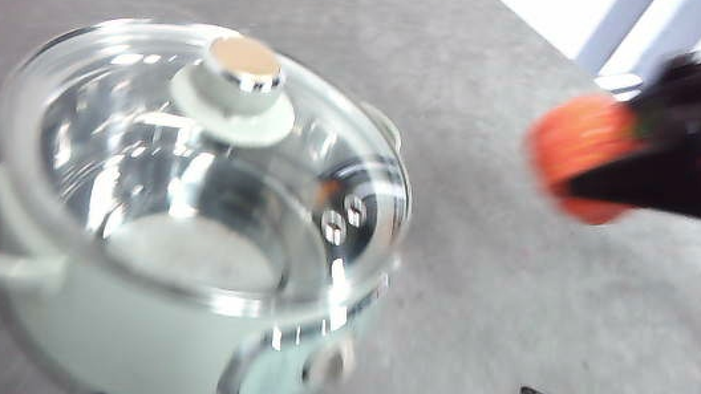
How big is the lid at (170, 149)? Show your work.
Actual size ≈ 23.9 cm
Edge pixels: (7, 82), (395, 242)
Size in pixels = √((395 − 7)² + (242 − 82)²) = 420 px
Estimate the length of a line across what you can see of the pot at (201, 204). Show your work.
Actual size ≈ 22.1 cm
Edge pixels: (85, 386), (277, 54)
Size in pixels = √((277 − 85)² + (386 − 54)²) = 384 px
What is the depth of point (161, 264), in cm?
45.6
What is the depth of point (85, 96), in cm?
37.2
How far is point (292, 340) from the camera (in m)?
0.33
